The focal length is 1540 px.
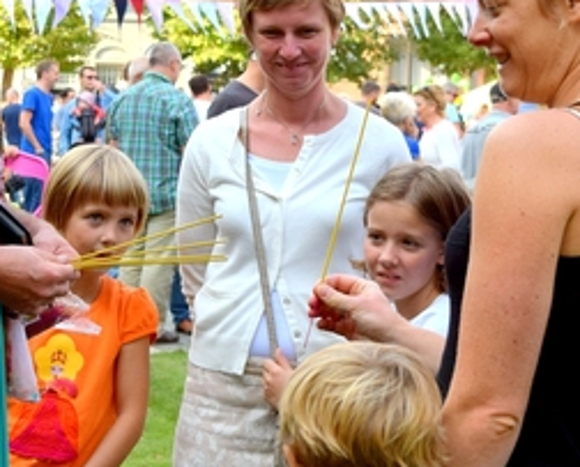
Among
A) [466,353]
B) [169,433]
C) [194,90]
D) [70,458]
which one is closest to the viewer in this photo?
[466,353]

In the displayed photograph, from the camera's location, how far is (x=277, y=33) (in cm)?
401

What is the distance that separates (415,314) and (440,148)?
473 inches

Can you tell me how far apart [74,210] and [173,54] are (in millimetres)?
9355

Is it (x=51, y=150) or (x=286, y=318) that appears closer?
(x=286, y=318)

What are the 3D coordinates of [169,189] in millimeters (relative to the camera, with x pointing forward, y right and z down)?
(11426, -882, -320)

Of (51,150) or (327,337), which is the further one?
(51,150)

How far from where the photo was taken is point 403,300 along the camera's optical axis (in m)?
3.45

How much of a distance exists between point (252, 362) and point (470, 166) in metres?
6.39

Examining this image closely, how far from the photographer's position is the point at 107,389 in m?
3.76

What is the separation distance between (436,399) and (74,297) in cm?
166

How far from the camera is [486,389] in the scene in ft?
6.90

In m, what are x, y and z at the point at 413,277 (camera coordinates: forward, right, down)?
(3.42, 0.27, 0.10)

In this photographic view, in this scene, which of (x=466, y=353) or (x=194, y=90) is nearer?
(x=466, y=353)

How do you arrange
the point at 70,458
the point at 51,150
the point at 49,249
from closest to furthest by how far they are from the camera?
the point at 49,249 → the point at 70,458 → the point at 51,150

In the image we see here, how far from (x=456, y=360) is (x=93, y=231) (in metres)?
1.87

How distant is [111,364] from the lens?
3773mm

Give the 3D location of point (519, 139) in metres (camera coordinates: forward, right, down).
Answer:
(2.13, 0.32, -0.13)

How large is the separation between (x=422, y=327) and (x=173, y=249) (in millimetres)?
912

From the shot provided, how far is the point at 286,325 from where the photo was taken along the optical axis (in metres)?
3.93

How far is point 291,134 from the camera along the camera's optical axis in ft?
13.5

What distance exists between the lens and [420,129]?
70.8ft

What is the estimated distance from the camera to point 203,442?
3.99 meters
